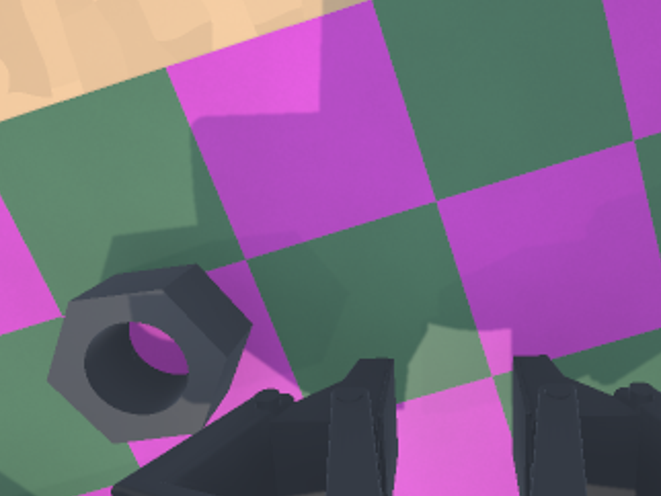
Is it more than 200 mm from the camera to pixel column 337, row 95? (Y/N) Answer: N
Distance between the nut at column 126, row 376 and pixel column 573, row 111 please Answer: 113 mm
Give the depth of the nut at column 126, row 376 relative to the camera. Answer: 137 mm
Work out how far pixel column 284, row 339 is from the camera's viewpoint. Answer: 137 mm
